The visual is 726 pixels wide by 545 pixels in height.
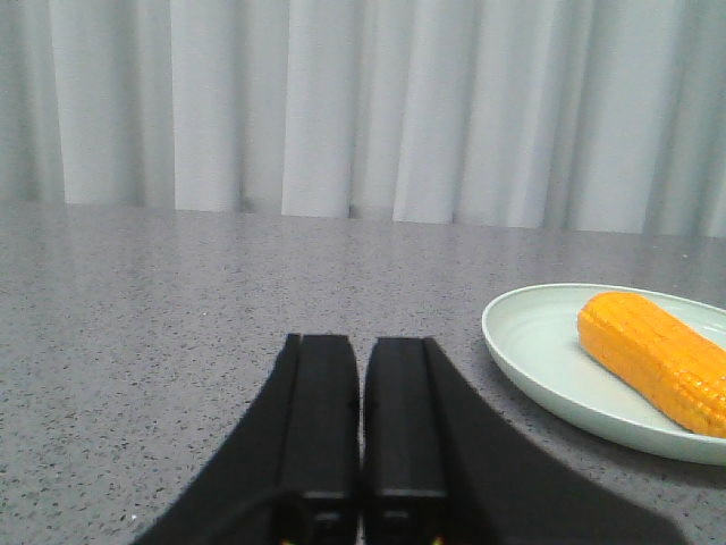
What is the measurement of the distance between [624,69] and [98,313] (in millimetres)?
612

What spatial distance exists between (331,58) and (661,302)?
44.7cm

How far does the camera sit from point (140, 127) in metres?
0.702

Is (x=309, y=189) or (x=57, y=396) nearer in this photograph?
(x=57, y=396)

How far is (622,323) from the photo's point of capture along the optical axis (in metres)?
0.333

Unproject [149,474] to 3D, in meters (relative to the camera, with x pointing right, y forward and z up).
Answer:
(-0.093, 0.244, -0.098)

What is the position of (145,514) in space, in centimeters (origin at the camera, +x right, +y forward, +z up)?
(-8.6, 22.1, -10.5)

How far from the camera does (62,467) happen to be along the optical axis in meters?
0.245

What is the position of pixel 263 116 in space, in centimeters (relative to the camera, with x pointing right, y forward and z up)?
(-12.5, 69.7, 16.4)

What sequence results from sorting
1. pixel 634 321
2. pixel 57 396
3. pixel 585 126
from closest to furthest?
pixel 57 396, pixel 634 321, pixel 585 126

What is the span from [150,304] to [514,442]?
38.6 centimetres

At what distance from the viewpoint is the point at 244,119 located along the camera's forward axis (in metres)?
0.700

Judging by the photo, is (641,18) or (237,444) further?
(641,18)

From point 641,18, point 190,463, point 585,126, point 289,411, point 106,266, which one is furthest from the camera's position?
point 585,126

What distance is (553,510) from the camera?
63mm

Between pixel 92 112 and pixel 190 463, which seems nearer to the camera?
pixel 190 463

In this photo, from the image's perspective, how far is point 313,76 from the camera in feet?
2.189

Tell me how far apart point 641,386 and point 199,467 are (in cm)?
23.6

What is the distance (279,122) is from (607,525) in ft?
2.209

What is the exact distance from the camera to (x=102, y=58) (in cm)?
65.5

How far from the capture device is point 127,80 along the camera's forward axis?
67.6 cm

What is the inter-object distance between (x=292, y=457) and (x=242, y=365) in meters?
0.270

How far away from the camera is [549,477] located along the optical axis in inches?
2.72
